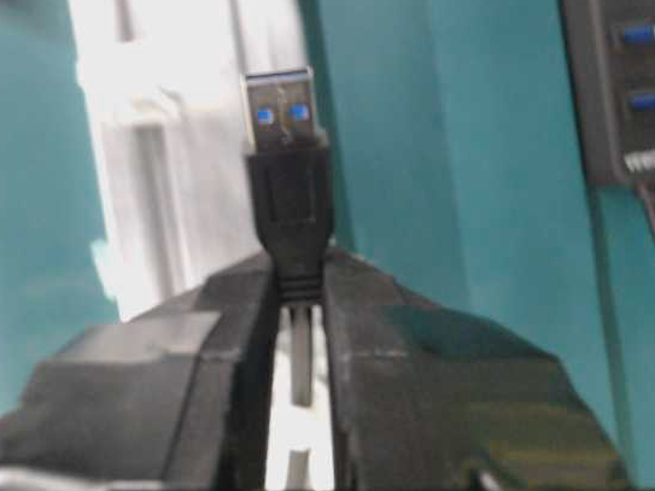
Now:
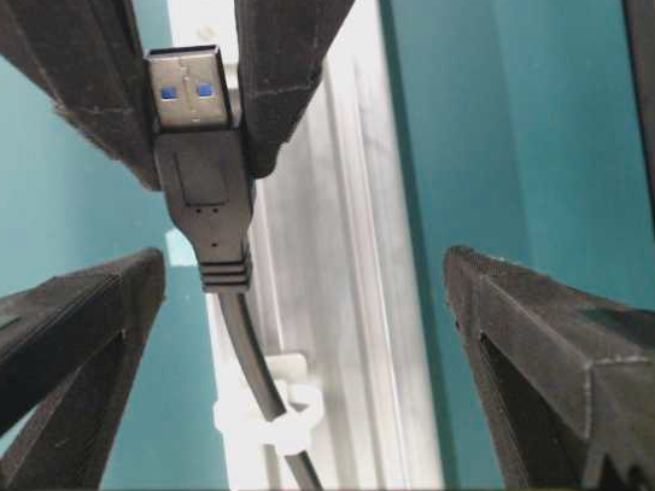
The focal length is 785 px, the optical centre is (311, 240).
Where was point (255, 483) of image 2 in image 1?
[129, 182]
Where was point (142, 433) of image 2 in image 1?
[17, 154]
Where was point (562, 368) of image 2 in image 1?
on the gripper
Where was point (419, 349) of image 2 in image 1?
[301, 48]
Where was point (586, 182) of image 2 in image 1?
out of view
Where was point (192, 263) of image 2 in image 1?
out of view
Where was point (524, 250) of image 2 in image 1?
out of view
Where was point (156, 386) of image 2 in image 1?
[29, 105]
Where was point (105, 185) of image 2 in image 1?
out of view
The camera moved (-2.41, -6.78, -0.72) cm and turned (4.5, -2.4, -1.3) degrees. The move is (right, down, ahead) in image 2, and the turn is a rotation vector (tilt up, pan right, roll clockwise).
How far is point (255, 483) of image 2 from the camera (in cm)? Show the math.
Match in image 1: (129, 182)
Lens distortion: small
Without the rotation = (129, 182) rotated by (-4.5, 2.4, 1.3) degrees = (164, 240)
Parallax in y = 240 - 483 = -243 px
Pixels from centre = 240 - 240 = 0 px
Depth = (focal length * move down - pixels from centre * move ahead) / parallax = (785 * (-6.78) - 0 * (-0.72)) / (-243) = (-5322.3 - 0) / (-243) = -5322.3 / (-243) = 21.9 cm
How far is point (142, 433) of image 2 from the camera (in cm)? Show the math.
Match in image 1: (17, 154)
Lens distortion: small
Without the rotation = (17, 154) rotated by (-4.5, 2.4, 1.3) degrees = (57, 211)
Parallax in y = 211 - 433 = -222 px
Pixels from centre = 211 - 240 = -29 px
Depth = (focal length * move down - pixels from centre * move ahead) / parallax = (785 * (-6.78) - (-29) * (-0.72)) / (-222) = (-5322.3 - 20.88) / (-222) = -5343.18 / (-222) = 24.1 cm
